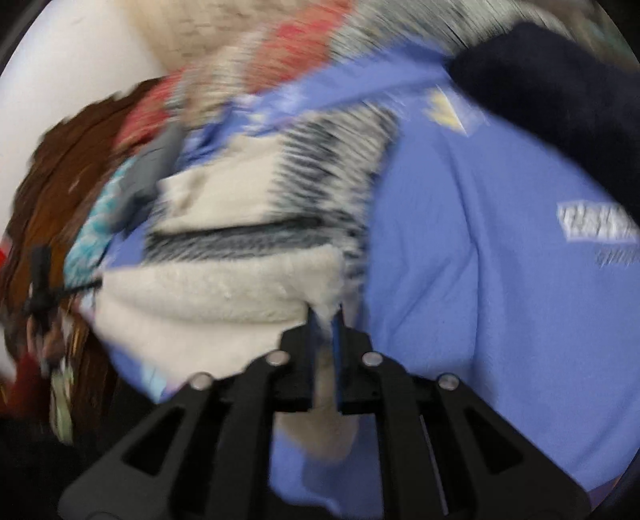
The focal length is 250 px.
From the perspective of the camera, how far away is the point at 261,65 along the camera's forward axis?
1.674ft

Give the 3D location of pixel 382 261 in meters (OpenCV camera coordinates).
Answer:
(0.051, 0.007, 0.207)

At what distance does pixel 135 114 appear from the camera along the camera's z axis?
0.722 meters

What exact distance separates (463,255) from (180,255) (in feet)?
1.145

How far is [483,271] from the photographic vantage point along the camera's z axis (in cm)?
16.0

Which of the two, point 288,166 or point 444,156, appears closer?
point 444,156

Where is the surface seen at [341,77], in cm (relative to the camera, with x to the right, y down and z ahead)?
(3.9, -37.8, 43.0)

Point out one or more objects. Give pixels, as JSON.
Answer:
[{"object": "fleece-lined garment", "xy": [224, 280]}]

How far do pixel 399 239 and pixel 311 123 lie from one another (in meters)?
0.205

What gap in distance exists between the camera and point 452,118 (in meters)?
0.278

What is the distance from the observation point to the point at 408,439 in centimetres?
4.3

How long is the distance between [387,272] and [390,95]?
0.353 metres

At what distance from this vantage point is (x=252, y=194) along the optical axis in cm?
29.9

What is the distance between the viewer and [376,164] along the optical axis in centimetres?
24.5

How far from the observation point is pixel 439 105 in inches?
12.03

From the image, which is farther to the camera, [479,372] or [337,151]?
[337,151]

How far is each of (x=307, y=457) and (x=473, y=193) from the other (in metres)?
0.272

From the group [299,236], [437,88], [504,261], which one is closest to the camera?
[504,261]
